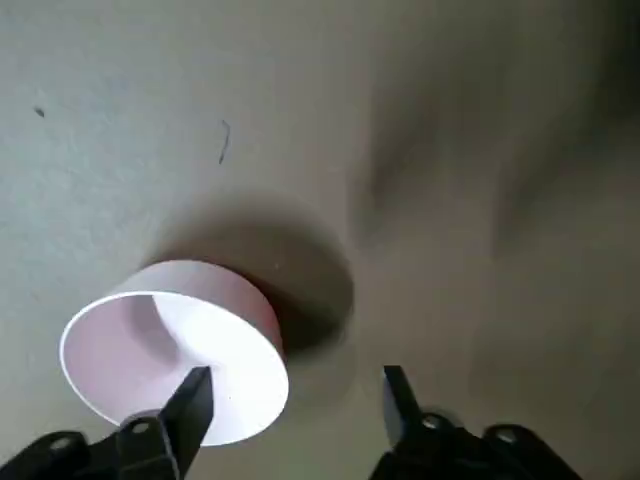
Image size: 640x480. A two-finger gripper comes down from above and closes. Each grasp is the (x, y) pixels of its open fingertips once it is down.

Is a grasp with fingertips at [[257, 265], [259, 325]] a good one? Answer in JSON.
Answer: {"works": false, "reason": "slips"}

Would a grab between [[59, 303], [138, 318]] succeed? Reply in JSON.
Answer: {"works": true}

